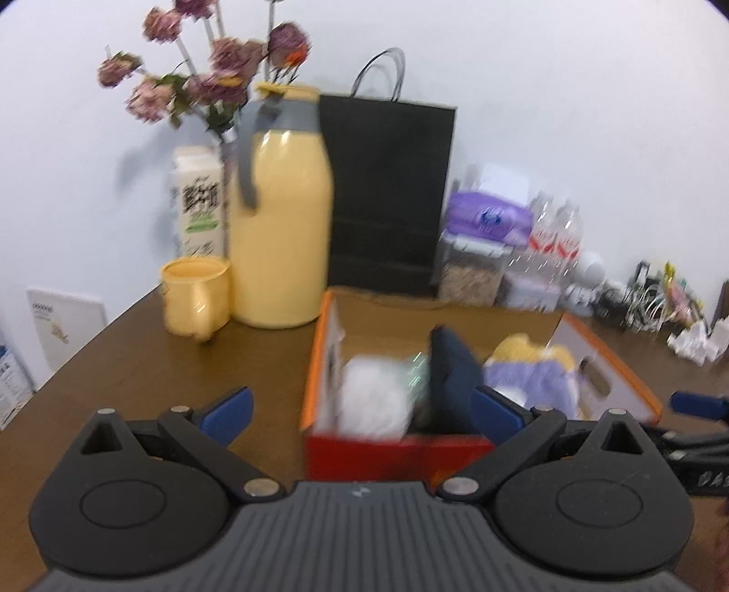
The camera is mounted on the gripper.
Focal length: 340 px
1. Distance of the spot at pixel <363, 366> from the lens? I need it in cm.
24.5 centimeters
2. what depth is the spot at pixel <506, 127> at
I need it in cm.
54.8 centimeters
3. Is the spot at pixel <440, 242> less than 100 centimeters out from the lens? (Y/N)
Y
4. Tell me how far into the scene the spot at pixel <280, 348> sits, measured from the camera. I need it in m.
0.401 meters
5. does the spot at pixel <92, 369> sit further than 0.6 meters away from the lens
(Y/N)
N
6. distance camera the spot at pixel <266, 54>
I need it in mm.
368 millimeters
